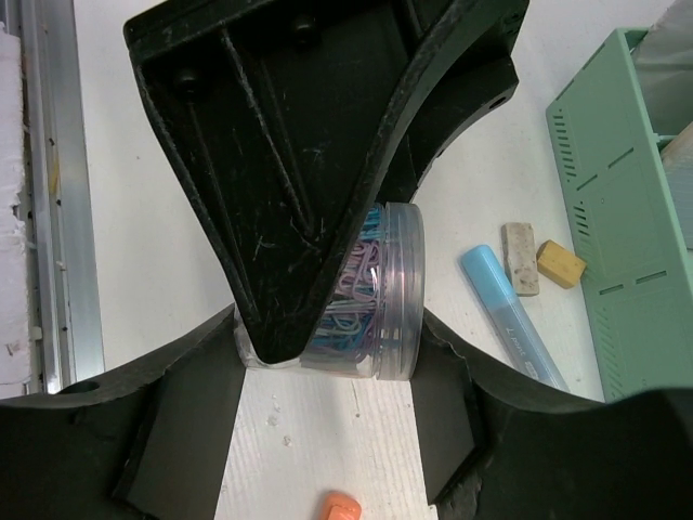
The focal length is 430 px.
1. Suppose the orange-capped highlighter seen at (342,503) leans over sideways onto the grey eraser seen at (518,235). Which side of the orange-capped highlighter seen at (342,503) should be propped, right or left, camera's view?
right
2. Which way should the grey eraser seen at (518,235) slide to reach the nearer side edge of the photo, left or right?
right
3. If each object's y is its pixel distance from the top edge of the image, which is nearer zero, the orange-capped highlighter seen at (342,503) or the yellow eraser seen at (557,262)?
the yellow eraser
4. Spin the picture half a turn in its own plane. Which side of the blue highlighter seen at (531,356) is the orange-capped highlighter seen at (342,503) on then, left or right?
right
